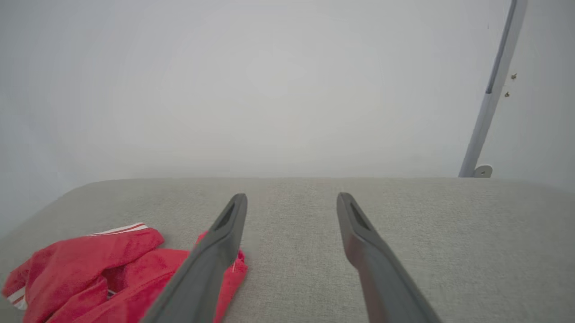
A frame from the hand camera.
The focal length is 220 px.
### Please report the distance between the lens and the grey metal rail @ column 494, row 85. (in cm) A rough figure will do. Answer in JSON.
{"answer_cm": 47}

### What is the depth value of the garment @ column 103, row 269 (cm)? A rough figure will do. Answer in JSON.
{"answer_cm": 25}

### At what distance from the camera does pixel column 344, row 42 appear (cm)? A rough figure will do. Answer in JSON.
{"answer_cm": 44}

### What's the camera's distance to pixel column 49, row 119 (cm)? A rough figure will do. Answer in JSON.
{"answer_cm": 68}

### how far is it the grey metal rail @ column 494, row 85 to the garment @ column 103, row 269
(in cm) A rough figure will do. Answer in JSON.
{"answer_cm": 75}

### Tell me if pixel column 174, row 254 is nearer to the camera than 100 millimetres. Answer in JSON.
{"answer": false}

